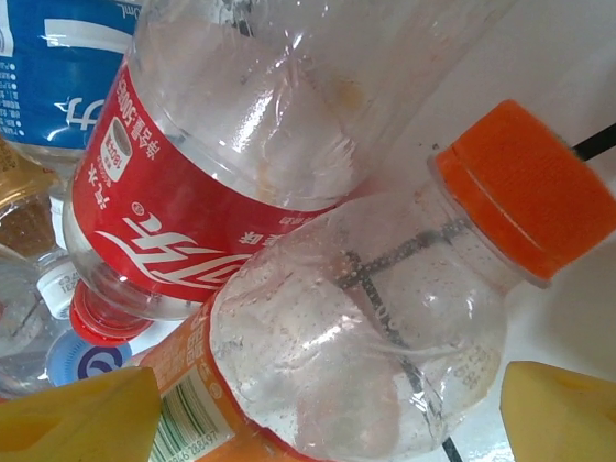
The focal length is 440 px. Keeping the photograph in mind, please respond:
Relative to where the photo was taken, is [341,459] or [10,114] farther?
[10,114]

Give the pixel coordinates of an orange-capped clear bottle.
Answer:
[353,366]

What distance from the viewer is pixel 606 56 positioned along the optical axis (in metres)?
0.08

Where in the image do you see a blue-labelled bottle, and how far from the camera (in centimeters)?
(45, 68), 13.2 centimeters

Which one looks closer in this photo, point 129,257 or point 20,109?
point 129,257

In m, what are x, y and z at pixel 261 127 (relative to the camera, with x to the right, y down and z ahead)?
(-0.010, -0.022, 0.092)

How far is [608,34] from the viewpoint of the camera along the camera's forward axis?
0.274 ft

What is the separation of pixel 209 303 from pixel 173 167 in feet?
0.10

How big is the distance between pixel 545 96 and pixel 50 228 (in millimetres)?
197

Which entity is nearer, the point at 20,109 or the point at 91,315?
the point at 20,109

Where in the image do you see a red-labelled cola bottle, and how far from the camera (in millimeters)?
(222, 168), 88 millimeters

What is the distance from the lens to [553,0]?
3.49 inches

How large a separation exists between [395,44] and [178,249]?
76 millimetres

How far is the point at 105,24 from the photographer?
13.4 cm

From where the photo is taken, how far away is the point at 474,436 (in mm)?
116

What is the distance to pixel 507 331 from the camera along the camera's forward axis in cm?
10.4

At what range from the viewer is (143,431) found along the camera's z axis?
0.09 meters

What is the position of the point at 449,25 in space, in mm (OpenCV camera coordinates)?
(34, -50, 104)

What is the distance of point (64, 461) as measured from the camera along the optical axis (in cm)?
6.3

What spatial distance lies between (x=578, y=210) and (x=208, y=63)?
2.96 inches
